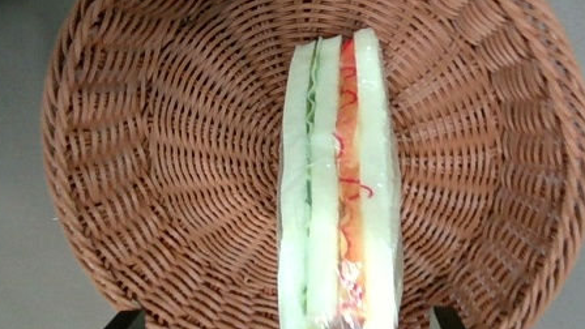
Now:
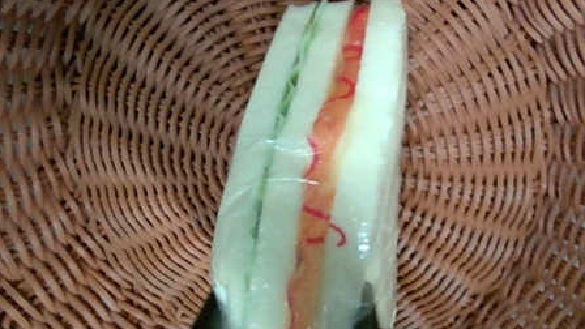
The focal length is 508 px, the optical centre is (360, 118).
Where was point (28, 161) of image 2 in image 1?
[126, 181]
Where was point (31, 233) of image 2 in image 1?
[136, 231]
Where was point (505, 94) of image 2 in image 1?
[457, 86]
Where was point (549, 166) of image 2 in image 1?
[501, 135]
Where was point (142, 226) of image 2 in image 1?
[211, 218]
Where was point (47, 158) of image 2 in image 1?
[138, 177]
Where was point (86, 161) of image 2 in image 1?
[165, 176]
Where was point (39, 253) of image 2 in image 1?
[143, 245]
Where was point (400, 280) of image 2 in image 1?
[403, 235]
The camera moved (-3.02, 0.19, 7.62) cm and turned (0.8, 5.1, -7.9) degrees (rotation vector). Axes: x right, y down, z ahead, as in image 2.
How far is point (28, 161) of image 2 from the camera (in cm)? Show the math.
Same point in image 1: (126, 181)
Lens distortion: small
Corrected for the turn = (126, 181) rotated by (-0.8, -5.1, 7.9) degrees = (61, 154)
Shift in x = 61 − 28 = 33 px
Pixels from centre = 61 − 360 = -299 px
Depth = (focal length × move right − pixels from centre × move ahead) ÷ shift = (508 × (-3.02) − (-299) × 7.62) ÷ 33 = (-1534.16 − (-2278.38)) ÷ 33 = 744.22 ÷ 33 = 22.6 cm
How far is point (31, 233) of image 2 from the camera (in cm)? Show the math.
Same point in image 1: (136, 231)
Lens distortion: small
Corrected for the turn = (136, 231) rotated by (-0.8, -5.1, 7.9) degrees = (64, 207)
Shift in x = 64 − 31 = 33 px
Pixels from centre = 64 − 360 = -296 px
Depth = (focal length × move right − pixels from centre × move ahead) ÷ shift = (508 × (-3.02) − (-296) × 7.62) ÷ 33 = (-1534.16 − (-2255.52)) ÷ 33 = 721.36 ÷ 33 = 21.9 cm
